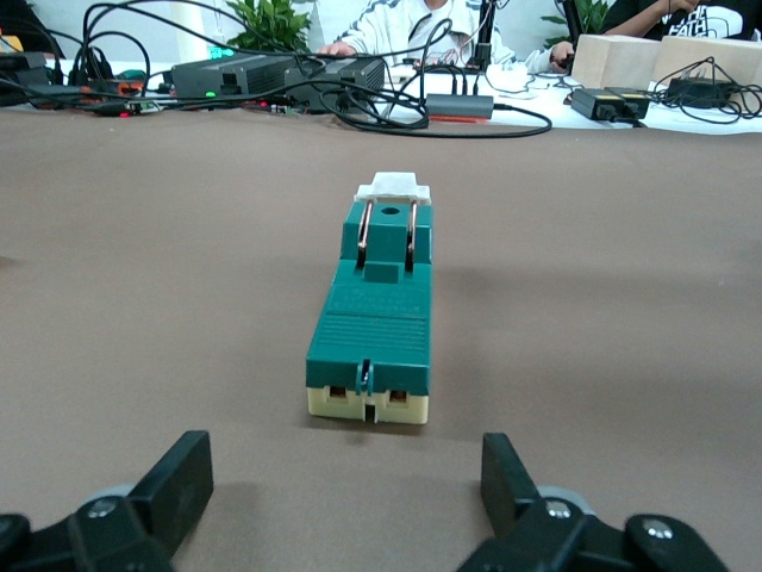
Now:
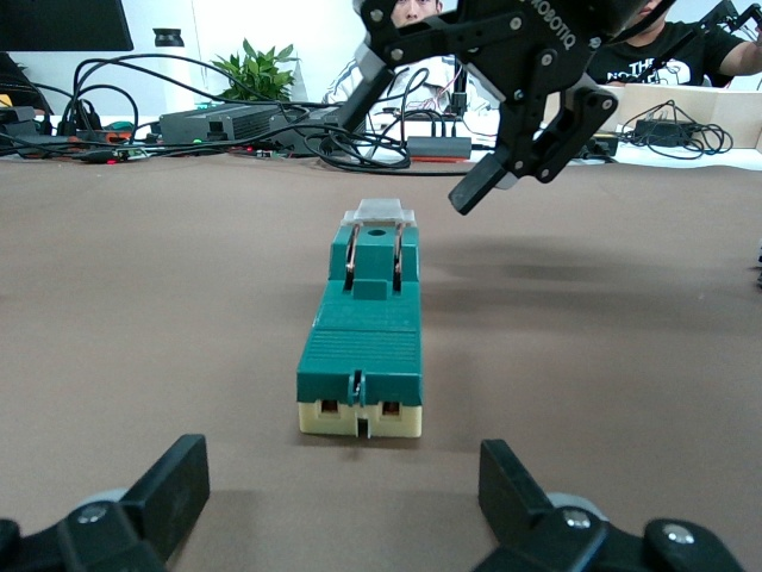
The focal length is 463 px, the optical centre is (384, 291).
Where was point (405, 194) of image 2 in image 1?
[422, 159]
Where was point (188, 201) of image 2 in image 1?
[201, 162]
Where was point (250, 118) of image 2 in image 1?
[264, 70]
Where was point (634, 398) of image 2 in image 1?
[641, 391]
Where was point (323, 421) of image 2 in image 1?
[331, 405]
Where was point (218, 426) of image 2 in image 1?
[228, 405]
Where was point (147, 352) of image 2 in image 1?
[161, 324]
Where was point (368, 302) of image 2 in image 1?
[379, 285]
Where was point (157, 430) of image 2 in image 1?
[171, 407]
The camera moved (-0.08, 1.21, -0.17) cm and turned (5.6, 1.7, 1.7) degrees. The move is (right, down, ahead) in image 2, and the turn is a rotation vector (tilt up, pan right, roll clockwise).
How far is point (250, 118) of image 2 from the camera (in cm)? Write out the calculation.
In image 1: (264, 70)
Lens distortion: small
Without the rotation = (264, 70) rotated by (-5.6, -1.7, -1.7) degrees = (249, 125)
Disparity in y = 125 - 118 = 7 px, too small to triangulate
Depth: about 72.8 cm
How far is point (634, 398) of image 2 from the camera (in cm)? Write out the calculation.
In image 1: (641, 391)
Lens distortion: small
Without the rotation = (641, 391) rotated by (-5.6, -1.7, -1.7) degrees = (633, 430)
Disparity in y = 430 - 398 = 32 px
Pixels from centre = 430 - 291 = 139 px
Depth = (focal length * move down - pixels from centre * move ahead) / disparity = (463 * 1.21 - 139 * (-0.17)) / 32 = (560.23 - (-23.63)) / 32 = 583.86 / 32 = 18.2 cm
